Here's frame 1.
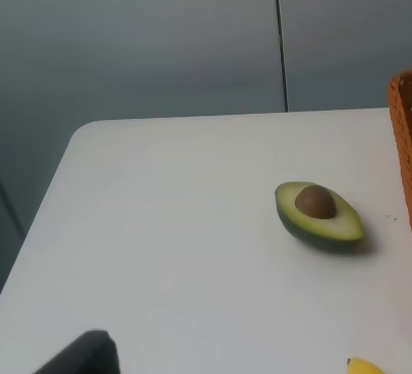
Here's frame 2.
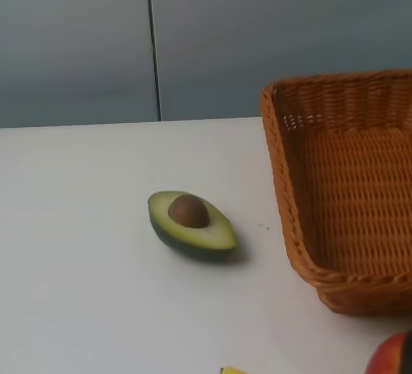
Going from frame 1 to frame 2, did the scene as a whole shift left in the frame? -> Yes
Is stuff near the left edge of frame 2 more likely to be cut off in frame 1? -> No
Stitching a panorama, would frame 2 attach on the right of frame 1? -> Yes
